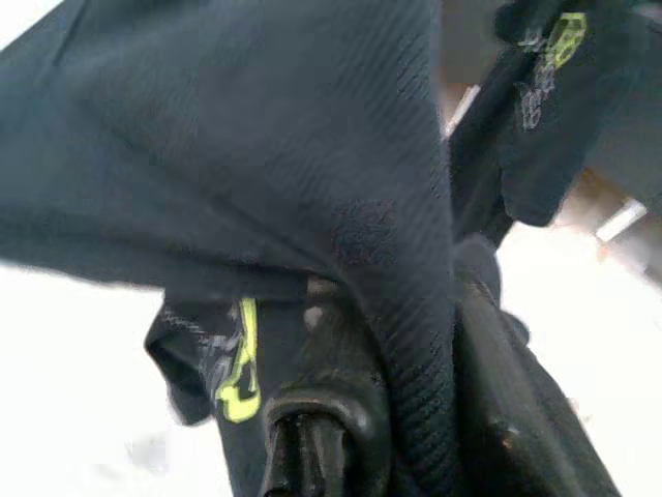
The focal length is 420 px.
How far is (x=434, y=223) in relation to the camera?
0.198ft

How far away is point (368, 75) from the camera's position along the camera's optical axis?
0.064 metres

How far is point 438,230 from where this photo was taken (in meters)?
0.060

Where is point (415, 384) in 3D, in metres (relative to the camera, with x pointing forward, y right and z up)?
(0.061, 0.012, -0.021)

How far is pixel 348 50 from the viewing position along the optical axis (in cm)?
6.5

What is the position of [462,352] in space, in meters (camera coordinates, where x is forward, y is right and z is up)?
(0.062, 0.020, -0.016)

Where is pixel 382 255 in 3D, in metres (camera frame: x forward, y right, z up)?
(0.063, 0.008, -0.002)

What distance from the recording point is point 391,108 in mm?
63

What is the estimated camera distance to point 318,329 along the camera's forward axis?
0.208 ft

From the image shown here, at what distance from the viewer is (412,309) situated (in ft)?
0.203

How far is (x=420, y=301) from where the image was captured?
61mm

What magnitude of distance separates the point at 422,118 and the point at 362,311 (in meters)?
0.030

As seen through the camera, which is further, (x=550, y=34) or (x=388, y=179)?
(x=550, y=34)

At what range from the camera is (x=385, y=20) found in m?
0.062

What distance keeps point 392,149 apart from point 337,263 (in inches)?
0.78

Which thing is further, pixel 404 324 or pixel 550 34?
pixel 550 34

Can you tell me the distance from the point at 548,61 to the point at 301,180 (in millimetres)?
638

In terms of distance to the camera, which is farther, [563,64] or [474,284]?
[563,64]

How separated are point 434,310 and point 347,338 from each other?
14 mm

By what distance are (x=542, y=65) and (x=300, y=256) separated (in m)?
0.640

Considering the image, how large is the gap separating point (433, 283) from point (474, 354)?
1.2 centimetres
